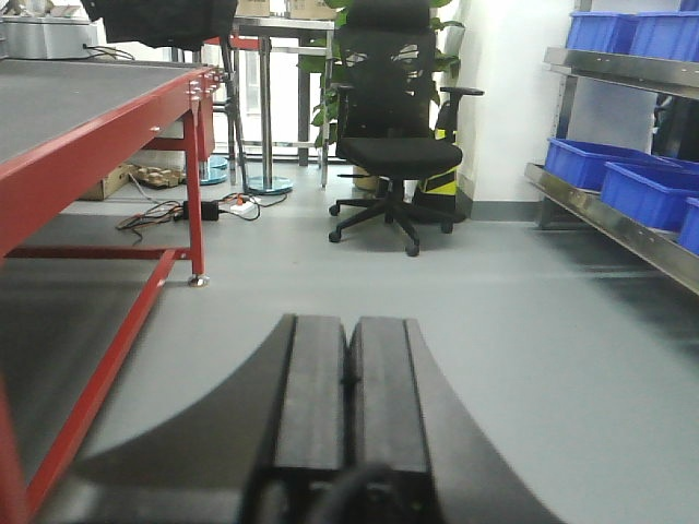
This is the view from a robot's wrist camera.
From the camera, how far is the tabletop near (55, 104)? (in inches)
44.3in
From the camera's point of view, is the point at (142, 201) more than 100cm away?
Yes
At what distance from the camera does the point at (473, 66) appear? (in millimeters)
2865mm
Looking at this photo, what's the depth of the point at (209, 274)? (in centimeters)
216.1cm
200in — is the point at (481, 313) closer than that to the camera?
Yes
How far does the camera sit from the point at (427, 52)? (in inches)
103.7in
